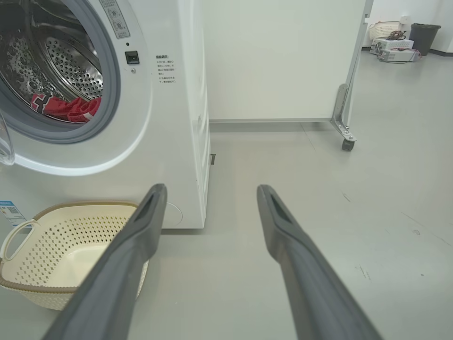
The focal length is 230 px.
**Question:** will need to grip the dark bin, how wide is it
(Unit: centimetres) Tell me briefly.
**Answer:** 21.5 cm or so.

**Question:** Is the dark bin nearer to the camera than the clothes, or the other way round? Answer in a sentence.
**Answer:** The clothes are nearer the lens.

